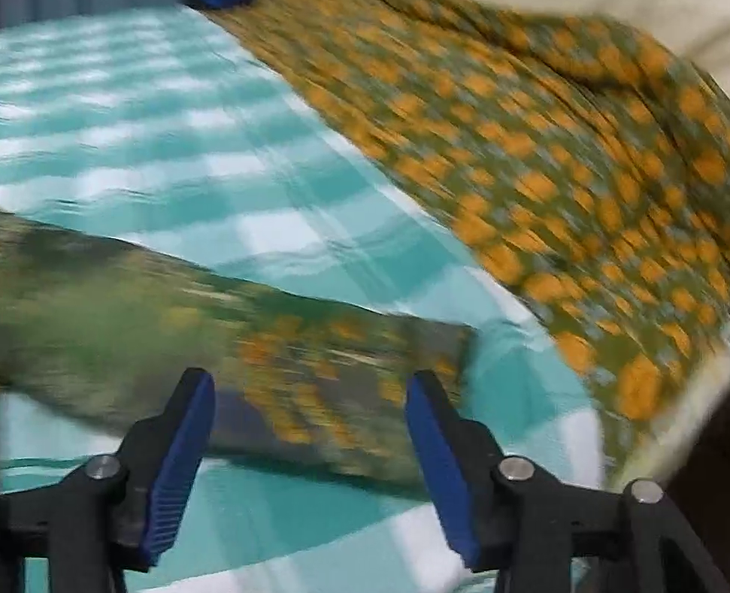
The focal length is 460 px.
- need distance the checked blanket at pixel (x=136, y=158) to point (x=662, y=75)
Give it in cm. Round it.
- 79 centimetres.
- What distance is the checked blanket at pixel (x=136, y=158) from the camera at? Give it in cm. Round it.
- 58 centimetres.
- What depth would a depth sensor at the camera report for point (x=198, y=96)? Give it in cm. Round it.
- 76 centimetres.
